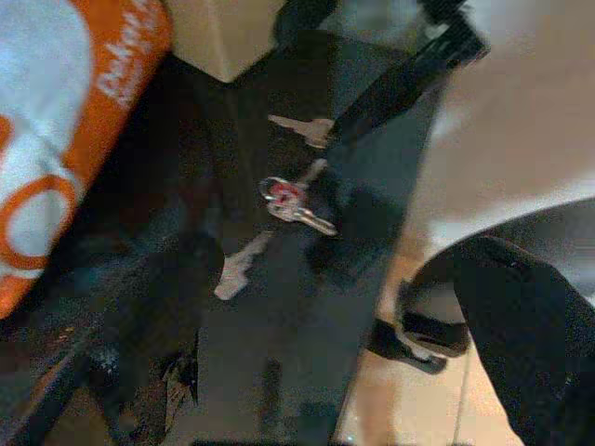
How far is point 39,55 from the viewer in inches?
7.48

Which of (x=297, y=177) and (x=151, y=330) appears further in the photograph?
(x=297, y=177)

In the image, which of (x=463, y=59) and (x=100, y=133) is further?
(x=100, y=133)

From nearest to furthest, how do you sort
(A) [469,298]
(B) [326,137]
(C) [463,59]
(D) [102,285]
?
(A) [469,298] < (C) [463,59] < (D) [102,285] < (B) [326,137]

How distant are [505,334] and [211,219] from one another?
20.8 cm

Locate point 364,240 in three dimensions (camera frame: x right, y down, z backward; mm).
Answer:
(43, 12, -253)

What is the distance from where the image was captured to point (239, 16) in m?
0.28

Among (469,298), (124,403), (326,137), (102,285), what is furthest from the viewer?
(326,137)

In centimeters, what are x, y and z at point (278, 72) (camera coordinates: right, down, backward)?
(-1.9, -12.9, -32.5)

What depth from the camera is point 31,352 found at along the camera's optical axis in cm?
22.0

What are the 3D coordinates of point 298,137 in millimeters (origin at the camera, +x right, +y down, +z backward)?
(-1, -65, -291)

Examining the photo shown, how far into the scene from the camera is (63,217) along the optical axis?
231mm

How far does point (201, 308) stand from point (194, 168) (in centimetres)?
20.3

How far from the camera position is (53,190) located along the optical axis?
0.710 ft

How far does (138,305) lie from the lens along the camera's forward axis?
0.07 metres

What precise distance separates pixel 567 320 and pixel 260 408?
18.2cm

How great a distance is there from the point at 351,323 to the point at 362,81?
204 mm

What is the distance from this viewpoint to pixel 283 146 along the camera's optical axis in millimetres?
287

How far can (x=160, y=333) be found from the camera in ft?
0.22

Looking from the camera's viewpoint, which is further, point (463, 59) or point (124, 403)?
point (463, 59)

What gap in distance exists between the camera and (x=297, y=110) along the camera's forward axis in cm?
30.5

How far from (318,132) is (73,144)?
0.541 ft

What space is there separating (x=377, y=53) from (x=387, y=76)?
152 mm
